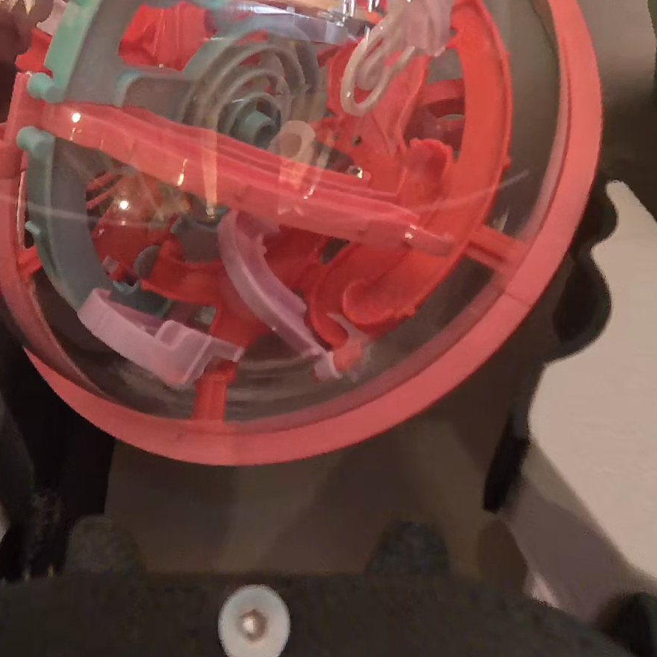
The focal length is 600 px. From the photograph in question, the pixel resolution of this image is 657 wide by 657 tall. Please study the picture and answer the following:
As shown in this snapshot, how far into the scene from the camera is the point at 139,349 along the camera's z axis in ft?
0.377

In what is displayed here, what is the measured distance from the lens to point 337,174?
0.106 meters

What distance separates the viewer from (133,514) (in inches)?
9.24

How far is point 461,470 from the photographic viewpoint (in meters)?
0.203

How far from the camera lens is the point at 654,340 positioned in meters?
0.090

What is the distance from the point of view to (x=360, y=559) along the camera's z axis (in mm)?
207

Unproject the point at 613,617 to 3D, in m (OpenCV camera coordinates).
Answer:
(0.027, 0.027, 0.070)

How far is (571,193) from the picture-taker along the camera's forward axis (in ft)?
0.382

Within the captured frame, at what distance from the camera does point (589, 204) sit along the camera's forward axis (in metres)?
0.124

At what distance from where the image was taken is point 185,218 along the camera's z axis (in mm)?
109
